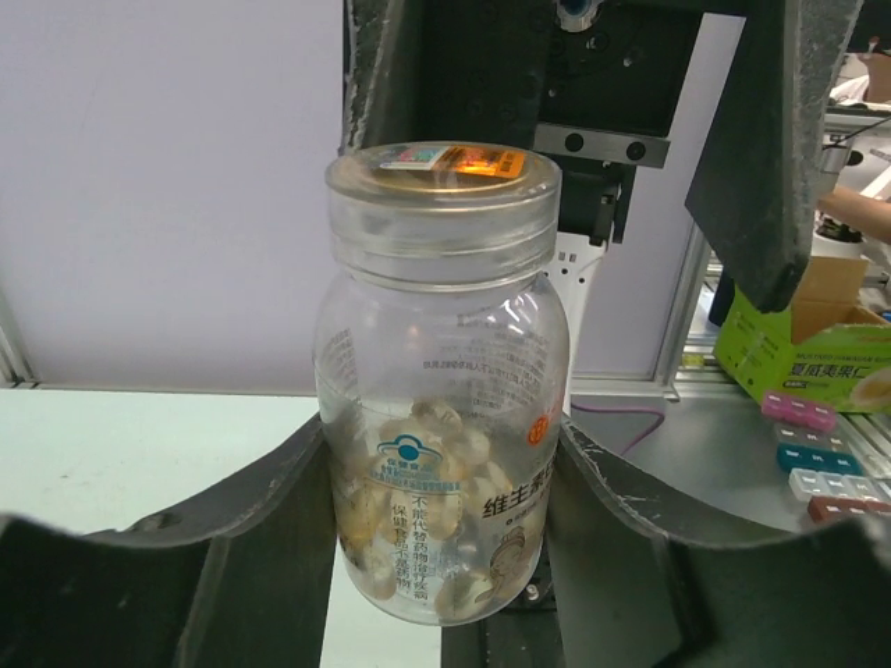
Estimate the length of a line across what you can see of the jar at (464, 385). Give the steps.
Real size ≈ 4.9 cm
Endpoints: (316, 375), (563, 392)
Apparent size = √((563 - 316)² + (392 - 375)²) = 248 px
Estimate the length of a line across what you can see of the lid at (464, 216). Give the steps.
Real size ≈ 3.9 cm
Endpoints: (330, 216), (557, 216)
Apparent size = 557 - 330 = 227 px
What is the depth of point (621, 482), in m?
0.09
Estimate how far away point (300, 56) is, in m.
0.65
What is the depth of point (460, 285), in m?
0.09
